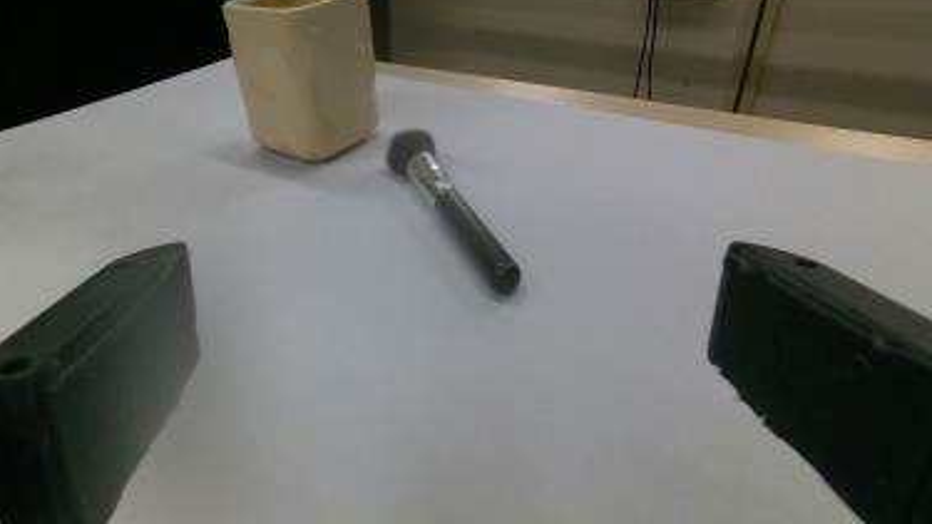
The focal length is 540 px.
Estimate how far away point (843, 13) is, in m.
1.16
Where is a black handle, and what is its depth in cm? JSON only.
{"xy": [503, 271], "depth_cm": 25.2}
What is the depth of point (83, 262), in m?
0.31
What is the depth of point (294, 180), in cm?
37.6
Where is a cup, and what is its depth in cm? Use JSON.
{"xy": [301, 31], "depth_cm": 34.3}
